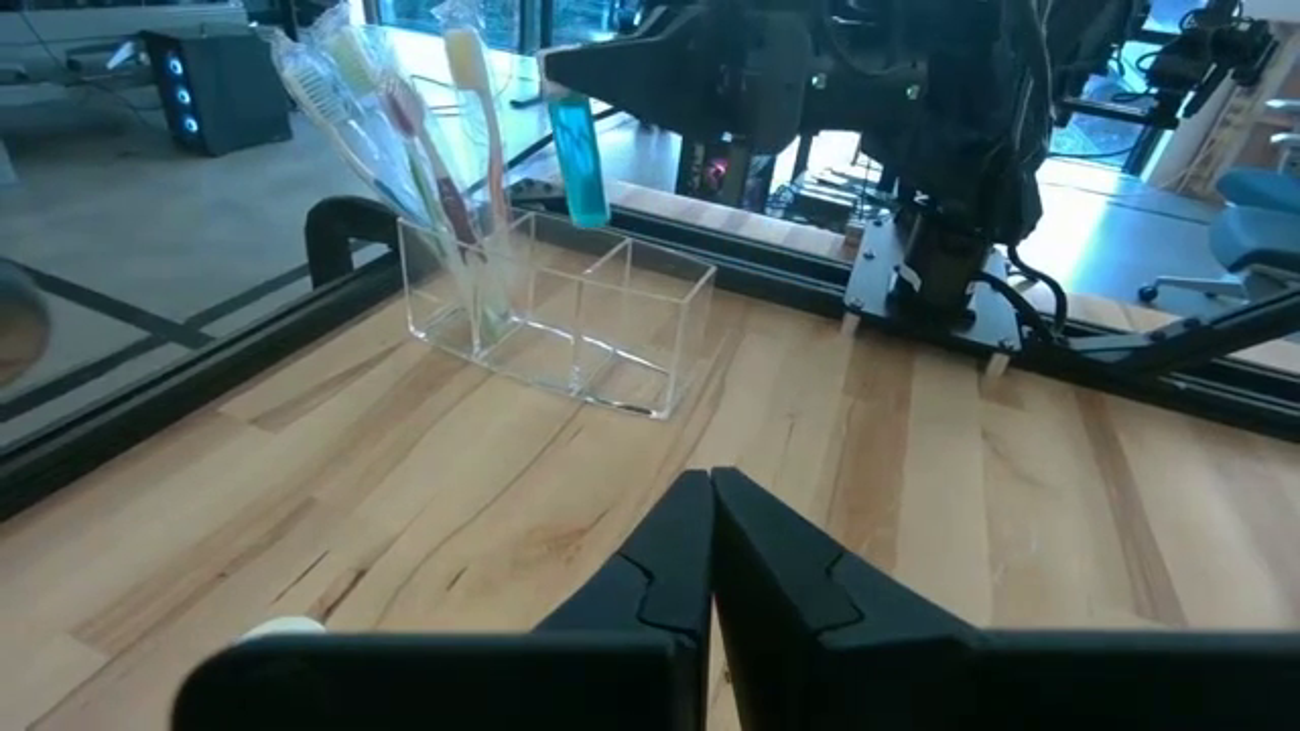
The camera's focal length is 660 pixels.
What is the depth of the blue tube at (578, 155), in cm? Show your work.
Actual span ≈ 7.0 cm
Opposite edges: (566, 90), (593, 228)
Span in pixels = √((593 - 566)² + (228 - 90)²) = 141 px
Distance from the camera = focal length · actual span / span in pixels = 660 · 7.0 / 141 = 32.8 cm
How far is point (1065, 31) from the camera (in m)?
0.40
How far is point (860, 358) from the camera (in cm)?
46.6
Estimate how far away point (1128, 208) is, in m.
3.72
